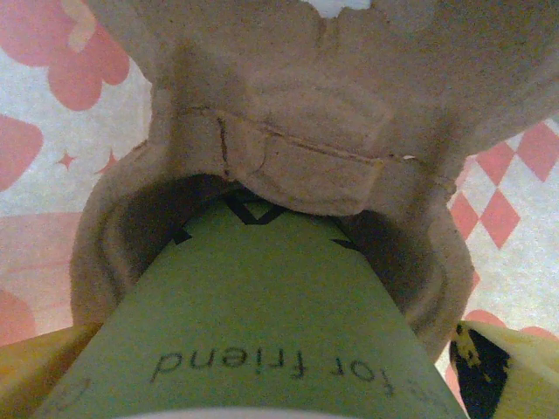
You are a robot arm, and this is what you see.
Trimming the image upward from its lower edge, which of the brown pulp cup carrier at (297,140) or the takeout coffee at (263,298) is the first to be trimmed off?
Answer:
The takeout coffee.
If the image is read out row by row starting from the top, is the takeout coffee at (263,298) reached before the brown pulp cup carrier at (297,140)?
Answer:
No.
